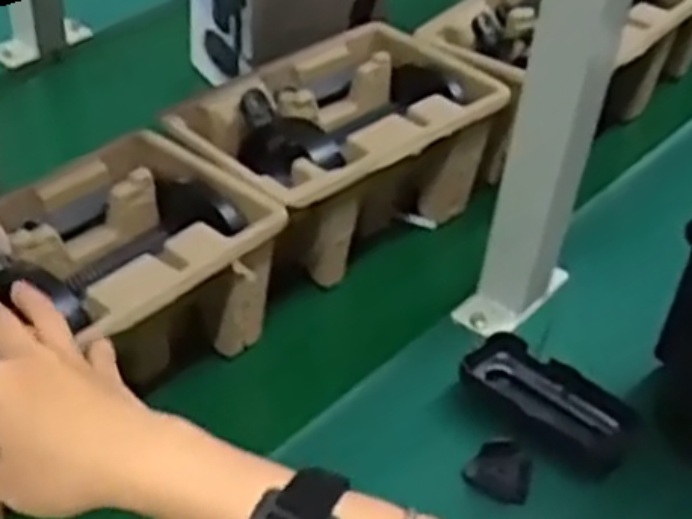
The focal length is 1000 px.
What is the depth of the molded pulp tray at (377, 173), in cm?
74.6
